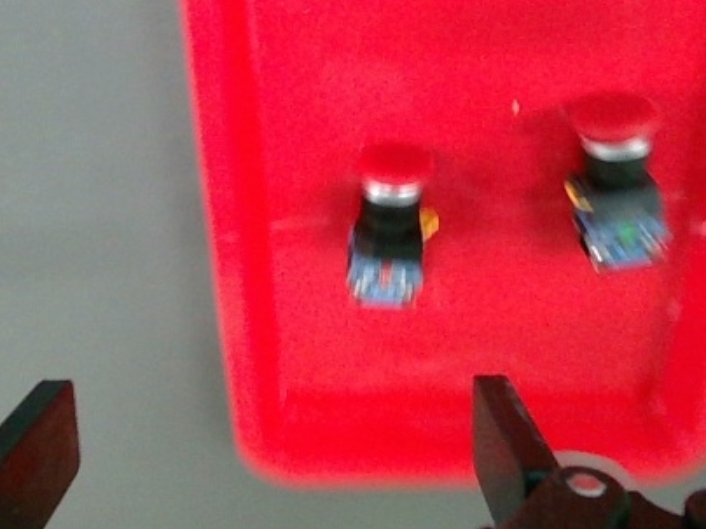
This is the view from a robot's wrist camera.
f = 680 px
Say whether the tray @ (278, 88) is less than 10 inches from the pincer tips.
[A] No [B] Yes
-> B
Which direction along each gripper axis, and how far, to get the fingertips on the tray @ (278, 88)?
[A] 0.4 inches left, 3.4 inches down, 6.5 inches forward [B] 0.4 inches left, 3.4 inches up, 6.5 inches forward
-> B
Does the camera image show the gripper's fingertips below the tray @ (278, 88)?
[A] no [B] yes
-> B
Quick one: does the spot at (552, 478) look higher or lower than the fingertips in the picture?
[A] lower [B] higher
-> A
